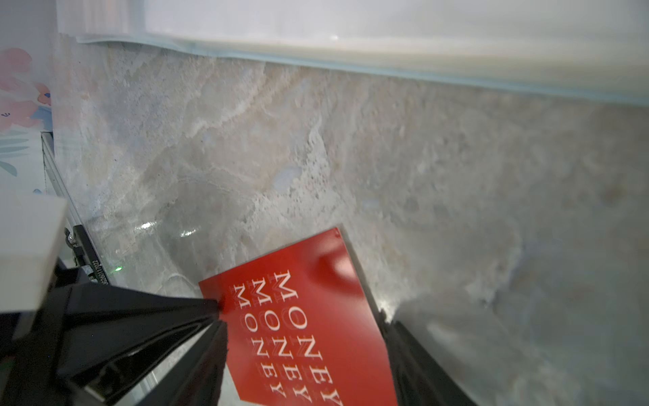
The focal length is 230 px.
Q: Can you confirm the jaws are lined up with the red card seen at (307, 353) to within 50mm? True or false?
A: true
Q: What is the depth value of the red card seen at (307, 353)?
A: 128mm
